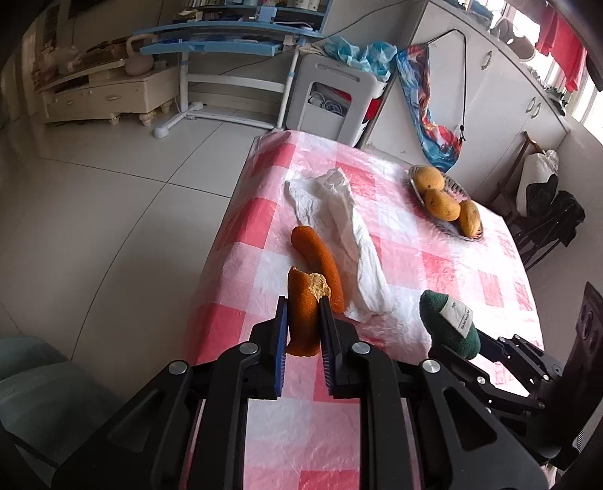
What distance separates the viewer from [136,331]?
458 mm

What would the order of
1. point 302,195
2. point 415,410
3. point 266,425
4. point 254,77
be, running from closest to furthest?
point 415,410, point 266,425, point 302,195, point 254,77

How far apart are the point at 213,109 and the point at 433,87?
1.185m

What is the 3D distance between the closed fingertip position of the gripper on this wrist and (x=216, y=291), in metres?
0.065

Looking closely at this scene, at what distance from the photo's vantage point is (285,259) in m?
0.187

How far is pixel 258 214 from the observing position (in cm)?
20.5

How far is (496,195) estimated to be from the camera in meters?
1.022

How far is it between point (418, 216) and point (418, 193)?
0.039m

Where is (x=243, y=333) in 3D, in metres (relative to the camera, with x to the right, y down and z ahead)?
(-0.038, 0.059, 0.145)

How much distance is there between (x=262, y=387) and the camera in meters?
0.065

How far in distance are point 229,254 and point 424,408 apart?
0.163 m

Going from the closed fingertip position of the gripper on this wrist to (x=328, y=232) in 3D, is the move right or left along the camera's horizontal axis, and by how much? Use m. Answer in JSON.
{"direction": "right", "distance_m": 0.025}

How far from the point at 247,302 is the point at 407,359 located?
138 mm

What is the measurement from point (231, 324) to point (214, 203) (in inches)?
27.34

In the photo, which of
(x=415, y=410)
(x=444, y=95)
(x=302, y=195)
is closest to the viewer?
(x=415, y=410)

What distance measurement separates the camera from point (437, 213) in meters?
0.261

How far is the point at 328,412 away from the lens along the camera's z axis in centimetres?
12.6

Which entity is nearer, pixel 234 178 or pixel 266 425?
pixel 266 425

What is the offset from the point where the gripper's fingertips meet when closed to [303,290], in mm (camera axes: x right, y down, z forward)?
(2, -12, -18)

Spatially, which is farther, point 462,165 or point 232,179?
point 462,165

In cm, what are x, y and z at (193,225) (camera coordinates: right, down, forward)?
(-34.1, -6.3, 69.1)

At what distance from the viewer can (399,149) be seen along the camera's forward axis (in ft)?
3.420

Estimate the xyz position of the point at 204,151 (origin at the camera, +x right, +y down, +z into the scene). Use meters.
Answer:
(-0.428, -0.416, 0.916)

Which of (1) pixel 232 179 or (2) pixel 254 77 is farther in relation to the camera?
(2) pixel 254 77

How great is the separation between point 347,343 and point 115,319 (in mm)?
653

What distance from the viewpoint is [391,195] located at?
0.919ft

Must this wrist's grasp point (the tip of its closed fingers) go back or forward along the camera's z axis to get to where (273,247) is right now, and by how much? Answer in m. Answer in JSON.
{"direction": "forward", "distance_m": 0.060}
